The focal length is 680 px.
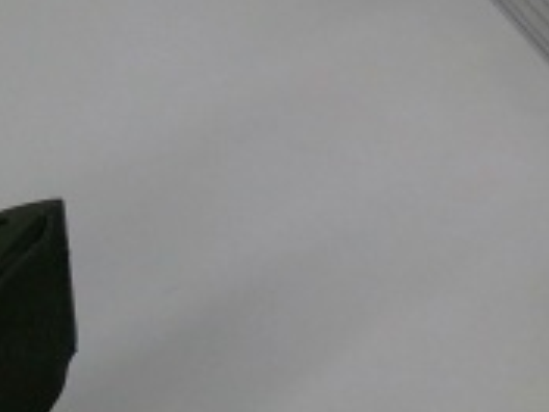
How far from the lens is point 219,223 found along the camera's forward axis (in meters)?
0.248

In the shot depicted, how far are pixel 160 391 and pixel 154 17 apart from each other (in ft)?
0.504

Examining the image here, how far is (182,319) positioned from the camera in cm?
22.8

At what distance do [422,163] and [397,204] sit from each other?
2.5cm

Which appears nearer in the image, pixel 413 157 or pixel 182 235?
pixel 182 235

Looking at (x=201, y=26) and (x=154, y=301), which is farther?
(x=201, y=26)

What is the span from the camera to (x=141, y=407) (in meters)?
0.211

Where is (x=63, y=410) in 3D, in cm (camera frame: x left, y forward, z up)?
(6.4, 20.5, -6.3)

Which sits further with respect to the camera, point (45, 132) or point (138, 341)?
point (45, 132)

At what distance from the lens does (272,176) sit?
0.264 m

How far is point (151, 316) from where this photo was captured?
0.226 m

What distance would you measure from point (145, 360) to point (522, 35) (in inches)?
9.67

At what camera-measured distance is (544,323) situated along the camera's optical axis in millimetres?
266

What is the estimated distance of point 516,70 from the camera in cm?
32.8

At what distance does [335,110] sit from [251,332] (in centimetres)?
10.5

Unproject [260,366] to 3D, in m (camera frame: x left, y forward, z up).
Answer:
(0.005, 0.228, -0.055)

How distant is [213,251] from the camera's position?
0.243 m

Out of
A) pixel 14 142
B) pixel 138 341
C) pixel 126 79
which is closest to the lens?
pixel 138 341

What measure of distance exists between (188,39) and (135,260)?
10.2 cm

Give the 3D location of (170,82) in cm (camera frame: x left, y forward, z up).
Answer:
(4.1, 27.1, 4.8)

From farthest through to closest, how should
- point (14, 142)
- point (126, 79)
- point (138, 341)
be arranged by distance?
point (126, 79) > point (14, 142) > point (138, 341)

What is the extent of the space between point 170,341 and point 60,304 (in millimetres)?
132

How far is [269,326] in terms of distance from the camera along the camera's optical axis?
0.235 m
